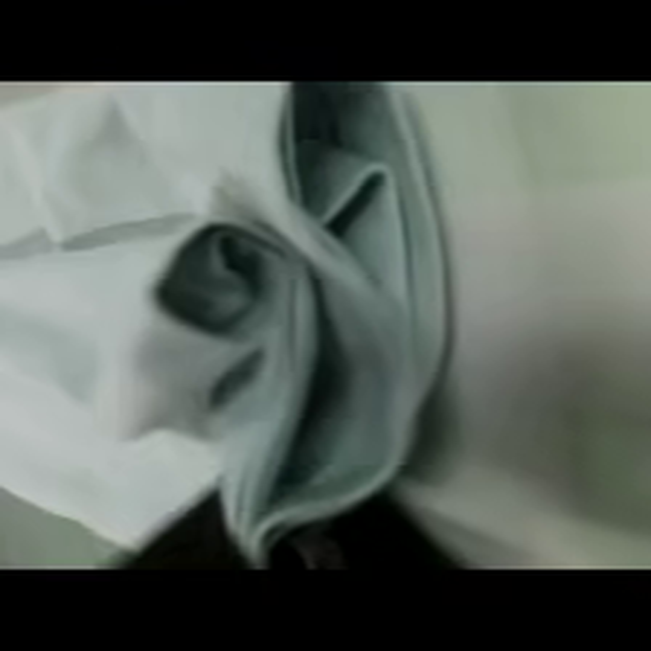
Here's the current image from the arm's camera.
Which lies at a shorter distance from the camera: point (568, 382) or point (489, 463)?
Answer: Point (568, 382)
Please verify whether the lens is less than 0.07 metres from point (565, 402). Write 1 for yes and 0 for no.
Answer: 0
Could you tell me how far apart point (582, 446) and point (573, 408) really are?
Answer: Approx. 0.009 metres
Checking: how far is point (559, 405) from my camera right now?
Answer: Approx. 0.125 metres
